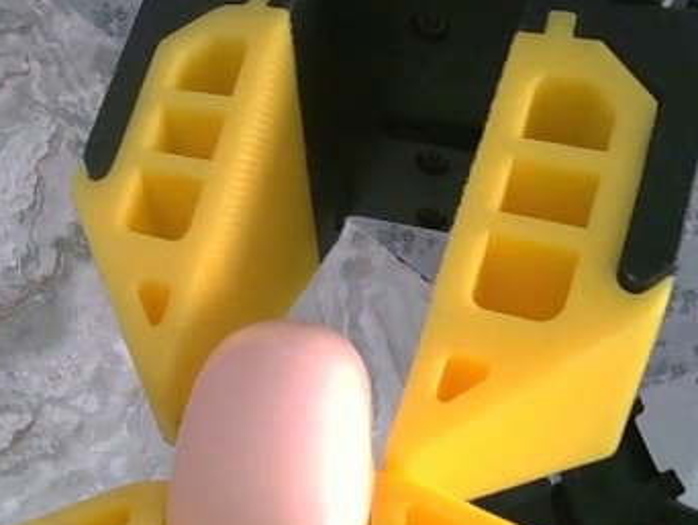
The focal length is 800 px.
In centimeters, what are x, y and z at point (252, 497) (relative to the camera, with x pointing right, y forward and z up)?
(-0.8, 6.8, -2.0)

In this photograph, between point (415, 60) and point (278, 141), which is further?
point (415, 60)

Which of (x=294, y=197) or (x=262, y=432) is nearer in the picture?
(x=262, y=432)

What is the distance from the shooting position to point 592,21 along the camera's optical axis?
0.365ft

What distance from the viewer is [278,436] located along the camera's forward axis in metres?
0.071

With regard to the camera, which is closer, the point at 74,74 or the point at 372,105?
the point at 372,105

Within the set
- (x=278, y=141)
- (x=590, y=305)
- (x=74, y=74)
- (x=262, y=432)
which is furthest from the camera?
(x=74, y=74)

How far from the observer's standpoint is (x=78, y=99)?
57.0cm

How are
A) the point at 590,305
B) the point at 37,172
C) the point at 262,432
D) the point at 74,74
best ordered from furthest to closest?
the point at 74,74 → the point at 37,172 → the point at 590,305 → the point at 262,432

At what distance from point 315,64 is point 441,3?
2.3 cm

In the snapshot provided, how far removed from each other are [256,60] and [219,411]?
6.5 cm

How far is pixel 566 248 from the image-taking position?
9.6cm

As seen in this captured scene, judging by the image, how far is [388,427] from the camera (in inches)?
22.39

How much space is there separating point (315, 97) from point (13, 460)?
304 mm

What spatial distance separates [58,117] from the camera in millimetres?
542

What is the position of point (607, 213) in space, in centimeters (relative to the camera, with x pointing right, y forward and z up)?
(2.9, 9.7, 0.6)

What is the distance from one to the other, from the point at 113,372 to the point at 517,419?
381 mm

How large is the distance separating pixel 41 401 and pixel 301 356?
0.361 meters

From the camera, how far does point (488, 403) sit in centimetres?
9.1

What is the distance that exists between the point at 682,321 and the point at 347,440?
748mm

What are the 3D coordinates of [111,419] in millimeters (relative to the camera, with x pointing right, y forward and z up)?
(-127, 420, -84)

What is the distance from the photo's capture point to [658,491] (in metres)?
0.440

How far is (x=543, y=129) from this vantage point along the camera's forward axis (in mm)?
112
